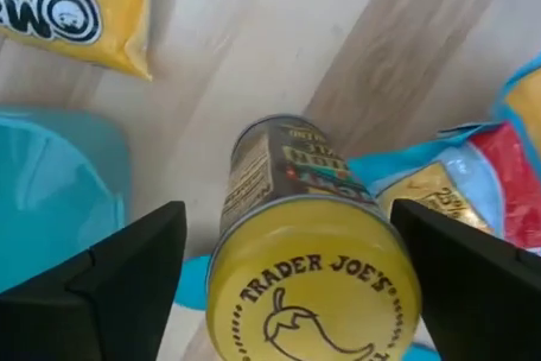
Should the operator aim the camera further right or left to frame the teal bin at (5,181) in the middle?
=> left
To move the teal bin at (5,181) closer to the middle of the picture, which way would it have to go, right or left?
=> right
